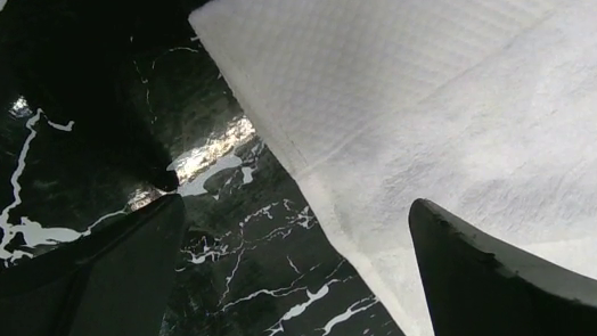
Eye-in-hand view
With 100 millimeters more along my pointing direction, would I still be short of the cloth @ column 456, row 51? No.
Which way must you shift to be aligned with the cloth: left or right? Right.
